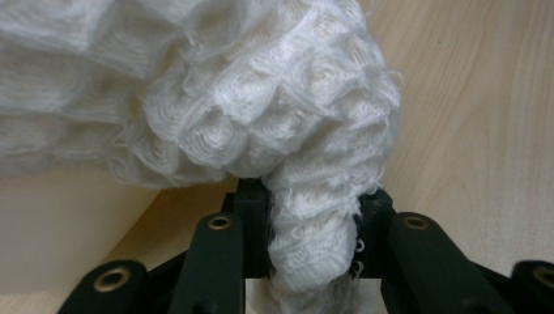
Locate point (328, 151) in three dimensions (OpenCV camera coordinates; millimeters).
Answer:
(13, -2, 74)

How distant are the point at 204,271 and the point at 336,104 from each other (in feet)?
0.158

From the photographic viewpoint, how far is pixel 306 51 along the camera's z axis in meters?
0.069

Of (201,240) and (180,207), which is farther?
(180,207)

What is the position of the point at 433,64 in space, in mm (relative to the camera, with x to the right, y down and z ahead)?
(91, -54, 164)

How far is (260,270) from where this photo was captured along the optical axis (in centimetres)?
7.9

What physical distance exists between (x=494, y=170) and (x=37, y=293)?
22.3cm

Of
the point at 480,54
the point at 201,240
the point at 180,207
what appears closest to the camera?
the point at 201,240

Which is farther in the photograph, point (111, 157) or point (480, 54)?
point (480, 54)

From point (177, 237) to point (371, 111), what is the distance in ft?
0.352

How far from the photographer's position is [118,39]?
0.062m

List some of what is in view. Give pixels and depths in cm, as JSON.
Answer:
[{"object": "cloth", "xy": [273, 118], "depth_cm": 6.8}]

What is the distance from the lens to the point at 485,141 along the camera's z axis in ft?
0.460

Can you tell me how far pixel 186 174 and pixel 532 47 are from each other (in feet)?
0.669

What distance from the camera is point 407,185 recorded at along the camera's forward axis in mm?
134

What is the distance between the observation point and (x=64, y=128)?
69 mm

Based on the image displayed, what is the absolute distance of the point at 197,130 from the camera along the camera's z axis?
6.8 centimetres

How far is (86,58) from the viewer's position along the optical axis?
6.0cm
